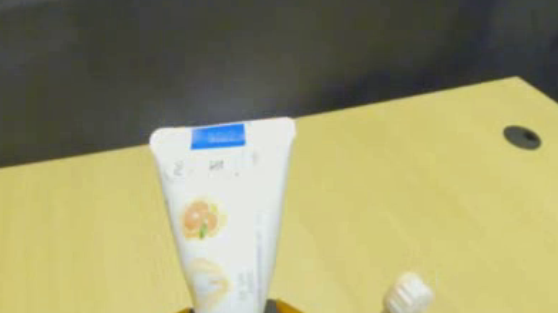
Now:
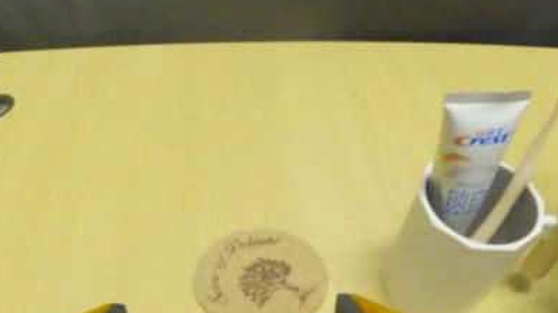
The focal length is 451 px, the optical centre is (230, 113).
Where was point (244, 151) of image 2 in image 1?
[61, 307]
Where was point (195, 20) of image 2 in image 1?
[8, 132]
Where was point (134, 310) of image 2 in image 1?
out of view
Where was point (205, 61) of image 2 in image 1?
[20, 185]
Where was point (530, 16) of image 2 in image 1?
[389, 64]
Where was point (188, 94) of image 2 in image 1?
[1, 234]
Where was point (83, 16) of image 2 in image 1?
out of view
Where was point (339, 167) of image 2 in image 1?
out of view
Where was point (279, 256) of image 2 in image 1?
out of view
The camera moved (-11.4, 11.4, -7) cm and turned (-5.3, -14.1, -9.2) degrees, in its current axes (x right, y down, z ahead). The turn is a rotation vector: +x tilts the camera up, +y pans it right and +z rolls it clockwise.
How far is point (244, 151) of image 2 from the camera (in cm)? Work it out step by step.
Match in image 1: (61, 307)
Lens distortion: too large to triangulate
Estimated depth ≈ 52.4 cm
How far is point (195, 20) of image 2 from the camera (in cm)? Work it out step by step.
Match in image 1: (8, 132)
Lens distortion: too large to triangulate
Estimated depth ≈ 77.5 cm
